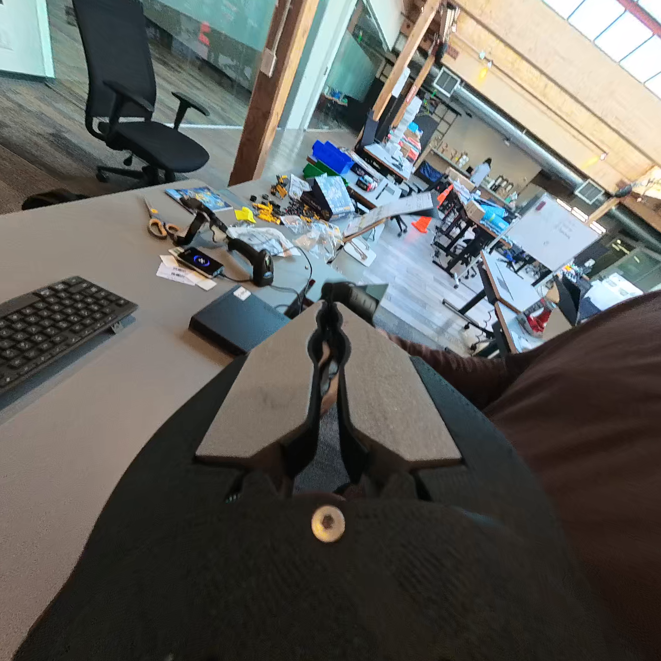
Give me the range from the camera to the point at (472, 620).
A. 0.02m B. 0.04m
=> B.
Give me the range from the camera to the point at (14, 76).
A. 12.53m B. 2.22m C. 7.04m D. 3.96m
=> B.
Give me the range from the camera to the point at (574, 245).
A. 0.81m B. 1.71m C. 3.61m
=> C.
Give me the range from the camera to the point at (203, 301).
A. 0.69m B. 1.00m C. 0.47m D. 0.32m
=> A.
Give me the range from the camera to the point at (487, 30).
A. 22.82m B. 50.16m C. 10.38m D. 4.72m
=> D.
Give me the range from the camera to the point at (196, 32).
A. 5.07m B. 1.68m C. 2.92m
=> C.
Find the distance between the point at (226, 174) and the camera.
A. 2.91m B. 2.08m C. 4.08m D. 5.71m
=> A.
